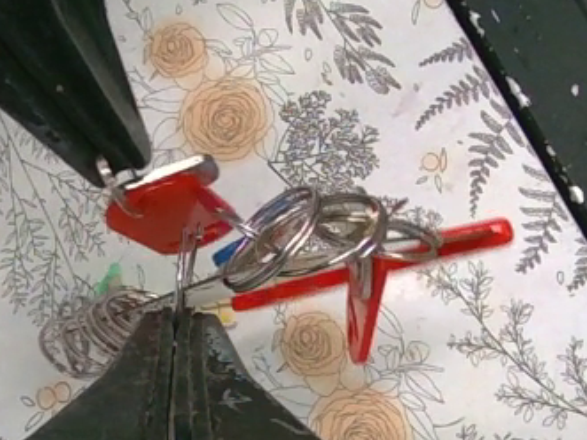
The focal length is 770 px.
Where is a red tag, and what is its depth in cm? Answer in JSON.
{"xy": [174, 204], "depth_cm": 15.8}
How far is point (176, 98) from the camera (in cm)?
34.8
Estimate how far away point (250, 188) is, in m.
0.33
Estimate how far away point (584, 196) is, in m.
0.30
